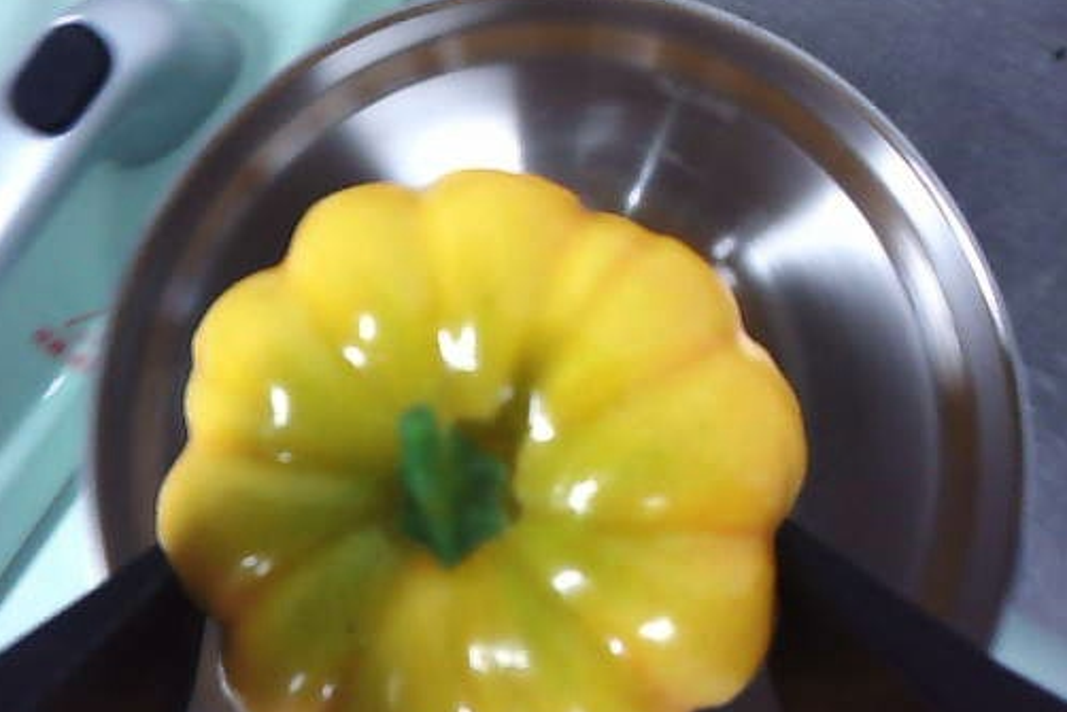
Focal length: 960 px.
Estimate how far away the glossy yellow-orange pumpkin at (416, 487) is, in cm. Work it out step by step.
Real span ≈ 6.5 cm
Edges: (191, 441), (772, 560)
Span in the image = sqrt((772 - 191)^2 + (560 - 441)^2) = 593 px
Depth = focal length * real span / span in the image = 960 * 6.5 / 593 = 10.5 cm
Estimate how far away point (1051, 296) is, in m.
0.29
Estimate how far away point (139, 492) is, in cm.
17.3
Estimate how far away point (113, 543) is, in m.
0.17
